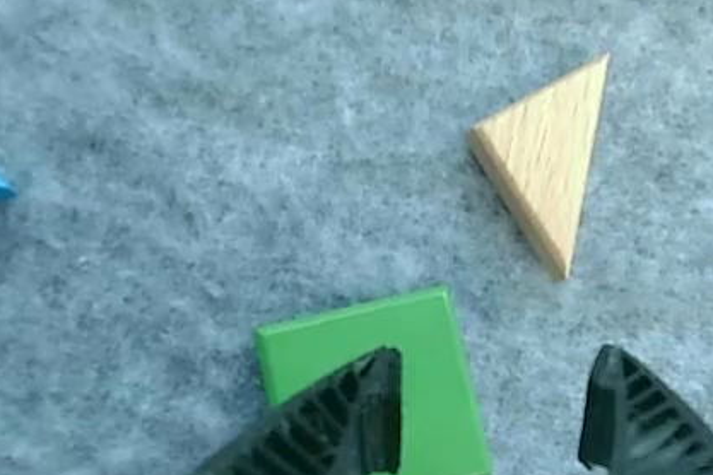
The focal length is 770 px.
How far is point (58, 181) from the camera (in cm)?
13.9
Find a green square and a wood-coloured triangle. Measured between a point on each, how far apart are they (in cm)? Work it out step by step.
Green square: at (433, 398), depth ≈ 13.7 cm
Wood-coloured triangle: at (548, 158), depth ≈ 15.0 cm
Offset in the image plane ≈ 4.9 cm
Depth offset = 15.0 - 13.7 = 1.3 cm
Straight-line distance = √(offset in the image plane² + depth offset²) = √(4.9² + 1.3²) = 5.1 cm
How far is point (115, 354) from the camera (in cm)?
13.5
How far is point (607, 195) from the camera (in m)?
0.161
